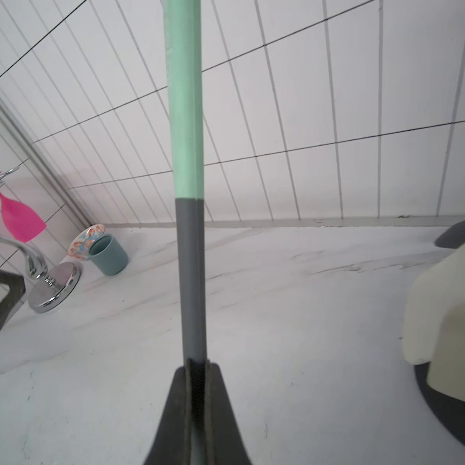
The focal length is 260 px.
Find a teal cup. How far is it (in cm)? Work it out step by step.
Location: (107, 254)
Opposite edges: (95, 240), (120, 271)
Size in the image = sqrt((120 - 95)^2 + (271 - 240)^2) = 40 px
Physical size: about 9.8 cm
Distance from the camera = focal length * physical size / size in the image = 260 * 9.8 / 40 = 63.7 cm
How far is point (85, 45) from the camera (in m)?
0.500
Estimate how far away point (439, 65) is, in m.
0.307
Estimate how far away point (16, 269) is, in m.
0.779
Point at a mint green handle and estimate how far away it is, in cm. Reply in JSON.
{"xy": [189, 185], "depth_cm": 7.0}
